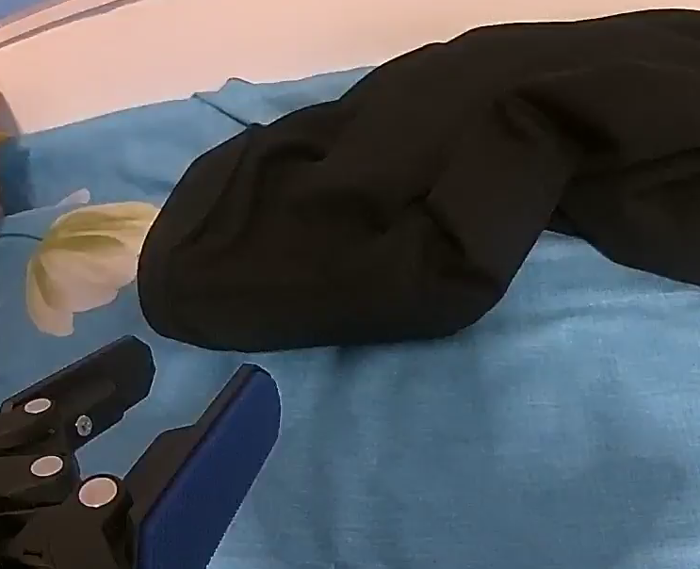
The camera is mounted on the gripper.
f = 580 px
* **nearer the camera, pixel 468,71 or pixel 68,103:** pixel 468,71
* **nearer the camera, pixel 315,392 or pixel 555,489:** pixel 555,489
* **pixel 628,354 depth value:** 209 mm
